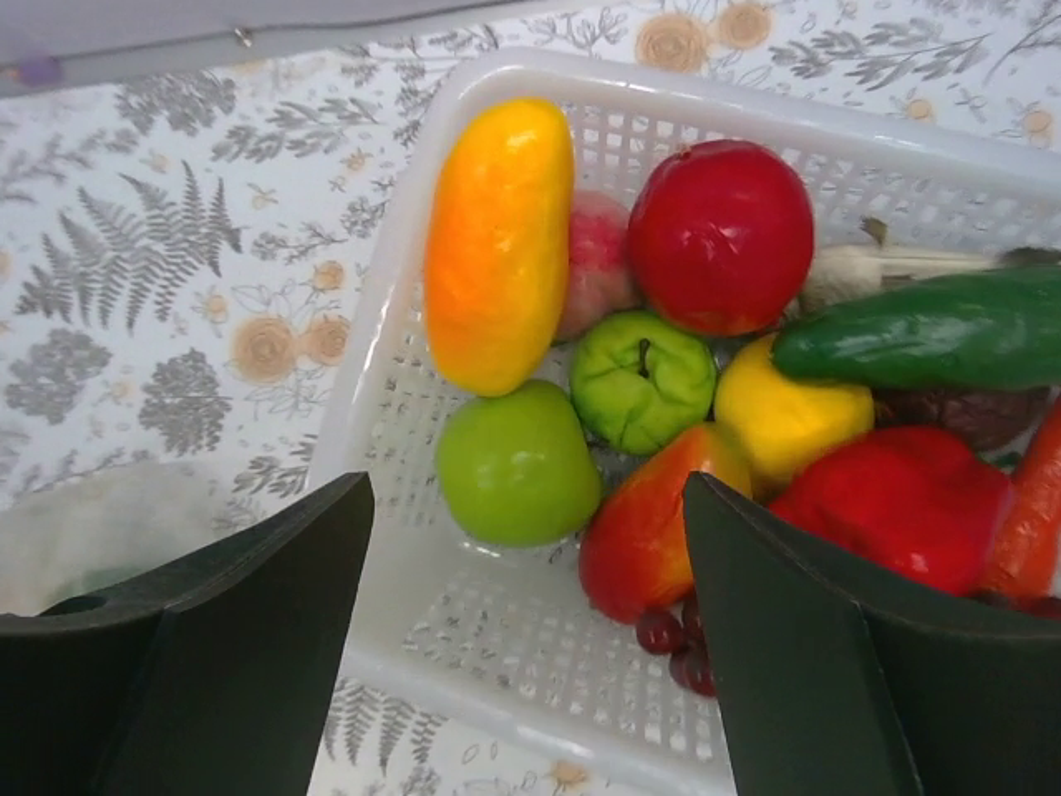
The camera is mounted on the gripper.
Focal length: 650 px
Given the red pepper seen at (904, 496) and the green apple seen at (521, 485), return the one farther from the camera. the green apple
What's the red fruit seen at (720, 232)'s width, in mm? roughly 70 millimetres
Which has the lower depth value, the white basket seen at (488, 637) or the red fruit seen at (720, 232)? the red fruit
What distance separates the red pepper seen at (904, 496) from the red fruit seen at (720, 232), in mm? roughly 114 millimetres
